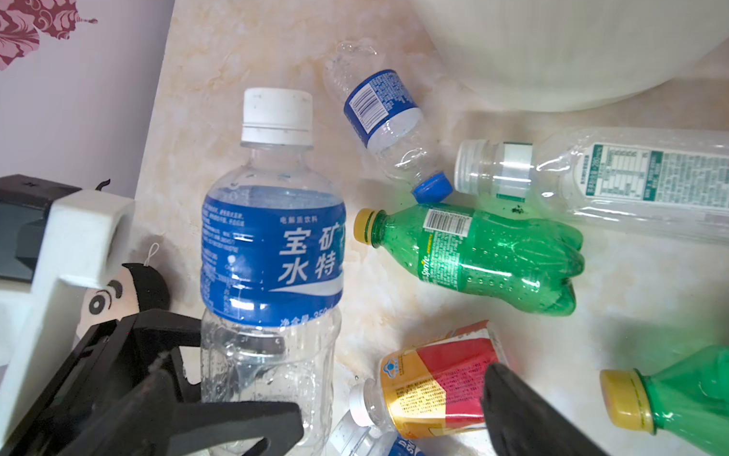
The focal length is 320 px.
<question>If you measured from the camera, would the spot at <25, 290> or the green bottle near <478, 254> be closer?</question>
<answer>The spot at <25, 290></answer>
<question>How far back from the spot at <665, 176> is the spot at <64, 16> along the optical axis?</question>
<answer>19.6 cm</answer>
<question>How far from the camera would you say the spot at <264, 161> is?</question>
<answer>12.8 cm</answer>
<question>Work out which of the spot at <136, 40> and the spot at <298, 249> is closer to the camera.</question>
<answer>The spot at <298, 249></answer>
<question>What's the spatial distance between the spot at <25, 290> and the green bottle near <478, 254>?</question>
<answer>23.5 cm</answer>
<question>Distance of the spot at <59, 285> from the lens?</question>
<answer>10.7 cm</answer>
<question>Estimate the true distance between the spot at <665, 176> and the spot at <64, 16>.</question>
<answer>67.3 cm</answer>
